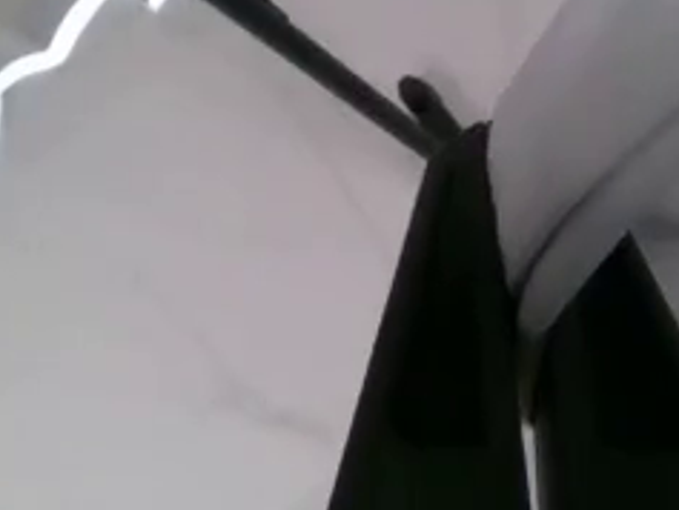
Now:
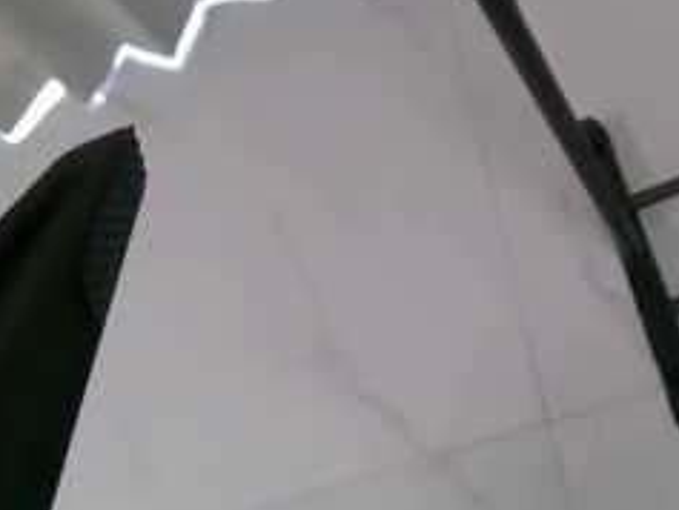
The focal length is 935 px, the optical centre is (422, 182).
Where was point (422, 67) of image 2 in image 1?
[231, 76]
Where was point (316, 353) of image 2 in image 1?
[224, 394]
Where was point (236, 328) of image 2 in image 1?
[138, 397]
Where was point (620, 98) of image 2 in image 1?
[428, 47]
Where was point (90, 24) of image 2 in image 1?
out of view
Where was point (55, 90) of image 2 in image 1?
out of view
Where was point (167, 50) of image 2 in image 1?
out of view
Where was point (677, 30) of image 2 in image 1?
out of view
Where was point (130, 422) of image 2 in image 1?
out of view
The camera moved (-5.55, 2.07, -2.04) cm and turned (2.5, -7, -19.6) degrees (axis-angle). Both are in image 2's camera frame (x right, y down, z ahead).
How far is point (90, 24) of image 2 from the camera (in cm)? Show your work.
Same point in image 1: out of view, so can't triangulate
Depth: about 156.1 cm
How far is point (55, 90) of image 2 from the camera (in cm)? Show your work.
Same point in image 1: out of view, so can't triangulate
Depth: about 165.5 cm
